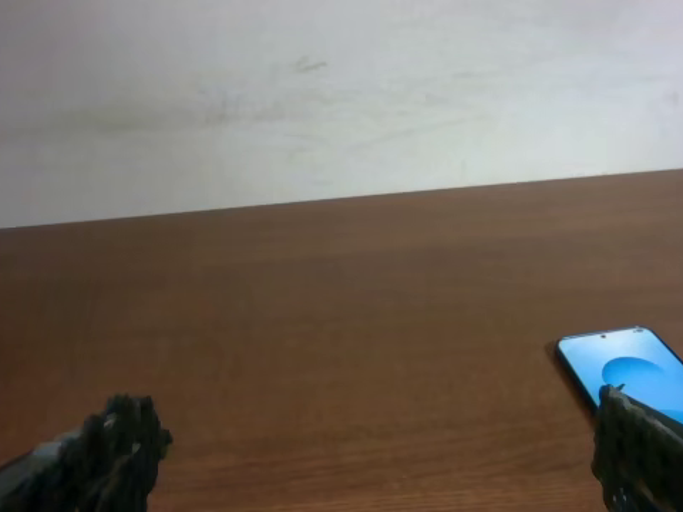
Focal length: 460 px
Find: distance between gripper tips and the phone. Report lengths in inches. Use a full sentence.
The Euclidean distance from the gripper fingertips to the phone is 11.3 inches.

